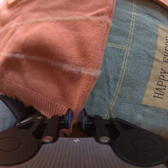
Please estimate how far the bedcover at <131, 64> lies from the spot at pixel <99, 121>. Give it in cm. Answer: 11.2 cm
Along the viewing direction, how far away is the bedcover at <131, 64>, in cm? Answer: 14.5 cm
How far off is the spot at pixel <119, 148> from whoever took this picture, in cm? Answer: 4.4 cm
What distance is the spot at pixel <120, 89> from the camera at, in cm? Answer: 15.6 cm
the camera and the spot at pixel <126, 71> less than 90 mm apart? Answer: No
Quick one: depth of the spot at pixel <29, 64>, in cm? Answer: 18.7 cm
